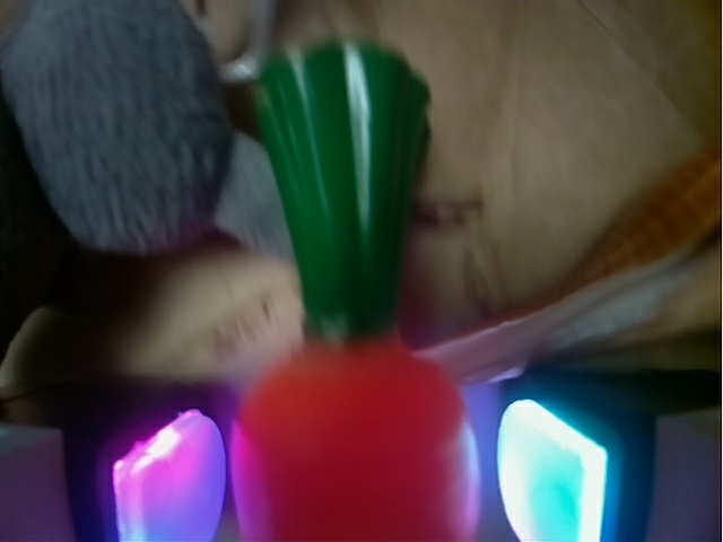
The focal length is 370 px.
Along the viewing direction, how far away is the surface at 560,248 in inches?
2.4 inches.
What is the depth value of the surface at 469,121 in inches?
2.4 inches.
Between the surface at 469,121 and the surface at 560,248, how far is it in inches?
1.0 inches.
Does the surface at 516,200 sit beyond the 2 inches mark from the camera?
Yes.
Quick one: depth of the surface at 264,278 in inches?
2.6 inches.
